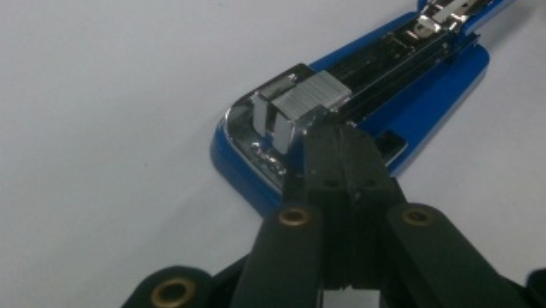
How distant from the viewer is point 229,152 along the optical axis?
0.127m

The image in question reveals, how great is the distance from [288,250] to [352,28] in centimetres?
15.5

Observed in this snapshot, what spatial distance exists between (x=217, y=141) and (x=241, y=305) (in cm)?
8.3

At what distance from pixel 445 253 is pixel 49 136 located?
0.445ft

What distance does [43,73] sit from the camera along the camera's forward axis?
156 mm

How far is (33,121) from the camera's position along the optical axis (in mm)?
142

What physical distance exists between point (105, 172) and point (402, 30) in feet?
0.395

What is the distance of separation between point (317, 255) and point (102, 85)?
12.8 cm

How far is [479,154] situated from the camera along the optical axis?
14.7cm

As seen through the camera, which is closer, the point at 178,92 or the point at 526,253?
the point at 526,253

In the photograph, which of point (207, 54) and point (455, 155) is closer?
point (455, 155)

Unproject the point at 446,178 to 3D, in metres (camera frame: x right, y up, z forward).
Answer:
(0.067, -0.009, 0.139)

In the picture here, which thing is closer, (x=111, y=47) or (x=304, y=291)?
(x=304, y=291)

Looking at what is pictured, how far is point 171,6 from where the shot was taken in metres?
0.188

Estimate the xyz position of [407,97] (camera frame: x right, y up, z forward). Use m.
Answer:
(0.052, 0.022, 0.141)

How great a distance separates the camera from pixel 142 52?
16.7 cm

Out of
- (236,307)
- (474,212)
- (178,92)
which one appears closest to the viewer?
(236,307)

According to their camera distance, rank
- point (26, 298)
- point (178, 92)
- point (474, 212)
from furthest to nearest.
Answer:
point (178, 92)
point (474, 212)
point (26, 298)

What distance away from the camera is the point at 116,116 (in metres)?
0.146

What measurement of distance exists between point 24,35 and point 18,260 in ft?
0.345

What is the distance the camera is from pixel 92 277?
11.2 centimetres

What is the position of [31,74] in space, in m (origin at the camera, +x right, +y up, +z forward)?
(-0.097, 0.032, 0.155)

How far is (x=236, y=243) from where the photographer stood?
12.0 centimetres
